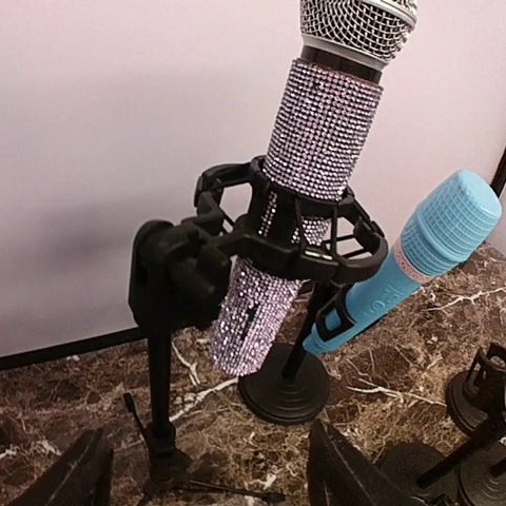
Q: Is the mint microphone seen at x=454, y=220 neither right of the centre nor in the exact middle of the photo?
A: no
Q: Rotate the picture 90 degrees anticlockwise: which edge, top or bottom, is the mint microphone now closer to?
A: top
